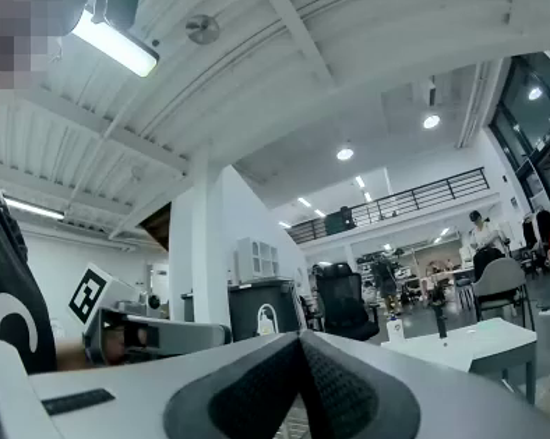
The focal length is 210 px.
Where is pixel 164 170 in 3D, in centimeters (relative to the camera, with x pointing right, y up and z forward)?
(-147.6, 64.9, 264.0)

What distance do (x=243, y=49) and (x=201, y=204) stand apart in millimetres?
1425

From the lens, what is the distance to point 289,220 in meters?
7.99

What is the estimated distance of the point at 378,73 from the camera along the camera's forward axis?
1368 millimetres

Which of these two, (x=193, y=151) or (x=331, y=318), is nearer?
(x=331, y=318)

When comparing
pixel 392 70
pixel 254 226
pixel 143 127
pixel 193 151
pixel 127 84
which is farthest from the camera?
pixel 254 226

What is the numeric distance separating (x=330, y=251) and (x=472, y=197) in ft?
16.60

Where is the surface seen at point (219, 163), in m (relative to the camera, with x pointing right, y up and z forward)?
(-0.628, 0.631, 2.336)

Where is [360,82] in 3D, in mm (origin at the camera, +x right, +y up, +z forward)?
(664, 1119, 1445)

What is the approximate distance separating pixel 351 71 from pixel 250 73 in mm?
841

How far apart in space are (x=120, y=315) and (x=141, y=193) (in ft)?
11.42

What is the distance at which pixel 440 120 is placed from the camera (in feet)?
16.30

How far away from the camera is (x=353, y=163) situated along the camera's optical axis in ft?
21.89

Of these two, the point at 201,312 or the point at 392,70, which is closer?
the point at 392,70

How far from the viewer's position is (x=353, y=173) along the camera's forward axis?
6788 mm

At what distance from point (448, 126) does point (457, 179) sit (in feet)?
5.76

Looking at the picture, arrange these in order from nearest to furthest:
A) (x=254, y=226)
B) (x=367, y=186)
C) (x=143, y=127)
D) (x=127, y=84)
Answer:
1. (x=127, y=84)
2. (x=143, y=127)
3. (x=254, y=226)
4. (x=367, y=186)

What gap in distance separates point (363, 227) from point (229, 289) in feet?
18.98

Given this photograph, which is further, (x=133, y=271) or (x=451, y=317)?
(x=133, y=271)

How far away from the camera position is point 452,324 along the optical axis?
2174mm

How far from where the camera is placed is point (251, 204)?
4.44 metres

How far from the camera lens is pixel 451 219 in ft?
17.39

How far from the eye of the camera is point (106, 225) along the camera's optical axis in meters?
3.75
